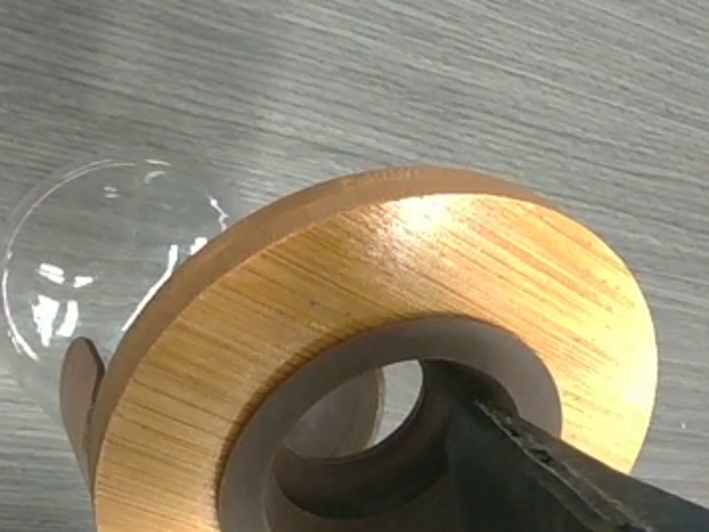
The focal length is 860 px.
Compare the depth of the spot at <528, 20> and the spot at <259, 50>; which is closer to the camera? spot at <259, 50>
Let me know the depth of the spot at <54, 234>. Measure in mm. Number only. 258
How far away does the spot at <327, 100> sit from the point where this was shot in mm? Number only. 291
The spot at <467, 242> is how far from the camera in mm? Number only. 134
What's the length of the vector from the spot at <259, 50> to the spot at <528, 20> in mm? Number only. 104
